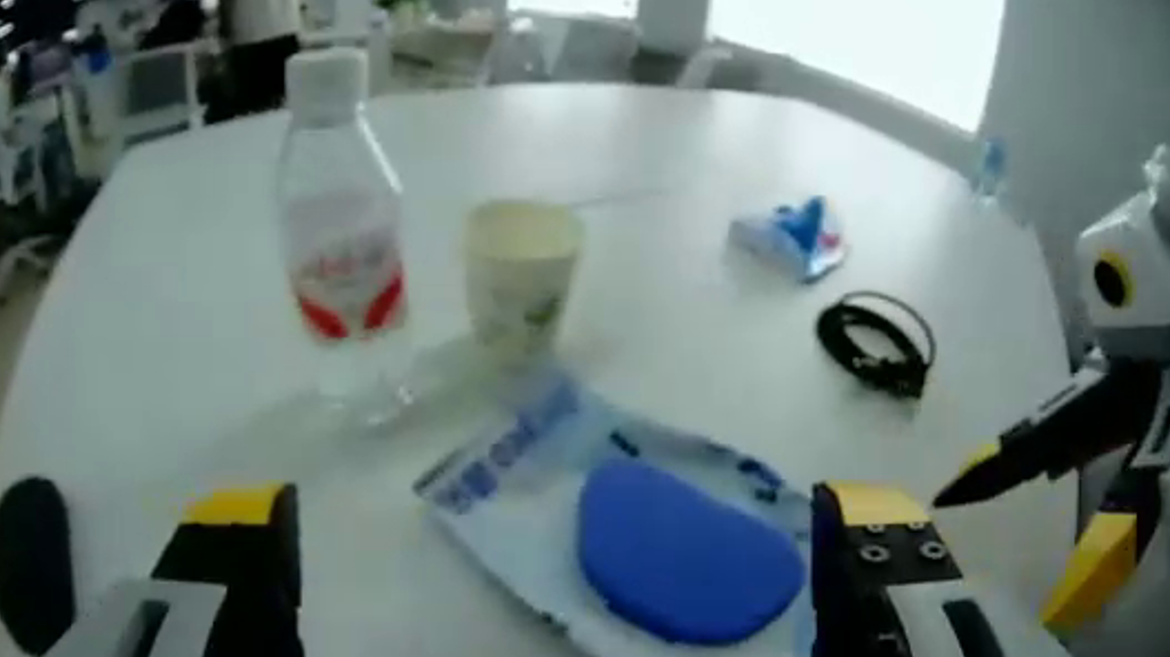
(1) With x increasing to the right across the image, is the x-coordinate of the plastic bottle at 338,185 less than that of the paper cup?
Solution: yes
(2) Sweeping a vertical line from the image's left edge toward its right, would it reach the paper cup before the plastic bottle at 338,185?
Solution: no
